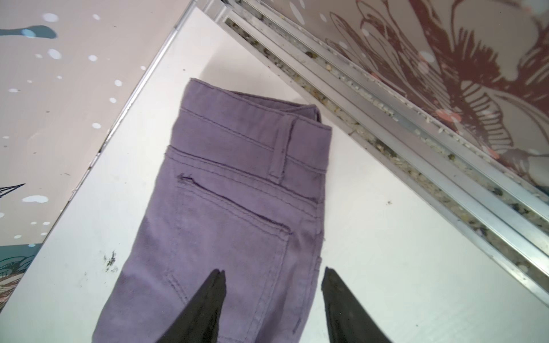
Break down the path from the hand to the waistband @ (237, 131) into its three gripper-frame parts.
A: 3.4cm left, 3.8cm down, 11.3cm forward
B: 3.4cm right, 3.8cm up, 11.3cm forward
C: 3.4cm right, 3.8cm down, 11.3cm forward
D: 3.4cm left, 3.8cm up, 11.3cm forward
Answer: D
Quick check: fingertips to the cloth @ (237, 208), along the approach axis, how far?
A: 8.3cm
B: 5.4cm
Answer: A
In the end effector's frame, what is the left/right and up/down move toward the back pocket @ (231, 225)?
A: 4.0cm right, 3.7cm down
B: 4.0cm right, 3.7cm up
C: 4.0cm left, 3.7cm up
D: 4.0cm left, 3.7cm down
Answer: D
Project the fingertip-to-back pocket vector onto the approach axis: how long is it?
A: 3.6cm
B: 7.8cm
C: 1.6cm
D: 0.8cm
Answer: B
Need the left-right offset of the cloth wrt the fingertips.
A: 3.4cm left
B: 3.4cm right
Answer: A
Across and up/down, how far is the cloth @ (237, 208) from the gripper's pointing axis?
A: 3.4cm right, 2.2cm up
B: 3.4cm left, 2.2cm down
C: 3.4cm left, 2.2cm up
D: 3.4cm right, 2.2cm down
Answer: B
